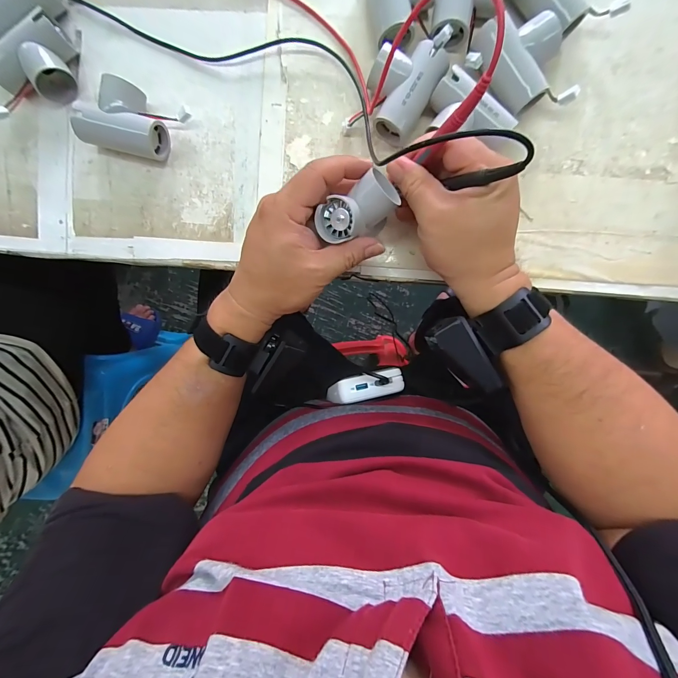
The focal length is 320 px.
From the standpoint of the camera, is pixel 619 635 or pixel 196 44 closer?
pixel 619 635

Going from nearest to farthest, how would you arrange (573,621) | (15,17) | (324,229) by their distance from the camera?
(573,621)
(324,229)
(15,17)

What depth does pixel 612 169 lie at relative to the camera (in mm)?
303

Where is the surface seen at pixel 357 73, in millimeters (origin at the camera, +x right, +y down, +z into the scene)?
(17, -247, 300)

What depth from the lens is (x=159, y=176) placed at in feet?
1.052

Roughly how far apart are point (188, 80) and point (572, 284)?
0.422 meters

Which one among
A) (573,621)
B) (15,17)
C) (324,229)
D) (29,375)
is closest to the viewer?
(573,621)

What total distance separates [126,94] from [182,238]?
0.132 meters

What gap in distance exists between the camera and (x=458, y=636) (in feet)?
0.470

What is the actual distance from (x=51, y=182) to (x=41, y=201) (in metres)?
0.023

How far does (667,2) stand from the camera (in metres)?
0.291

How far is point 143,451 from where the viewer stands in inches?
10.48

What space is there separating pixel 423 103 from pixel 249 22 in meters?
0.186

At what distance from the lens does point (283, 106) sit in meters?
0.309

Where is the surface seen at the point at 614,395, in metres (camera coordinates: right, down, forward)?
(0.196, 0.040, 0.229)

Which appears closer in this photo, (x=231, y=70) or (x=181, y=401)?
(x=181, y=401)

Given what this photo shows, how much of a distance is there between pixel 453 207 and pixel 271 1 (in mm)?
276

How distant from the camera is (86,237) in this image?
328 mm

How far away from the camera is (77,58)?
0.313m

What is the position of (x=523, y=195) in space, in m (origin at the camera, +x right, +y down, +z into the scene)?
(0.176, -0.137, 0.308)

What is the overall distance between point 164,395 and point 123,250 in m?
0.163

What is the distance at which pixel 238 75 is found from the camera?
12.19 inches

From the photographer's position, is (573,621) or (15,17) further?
(15,17)
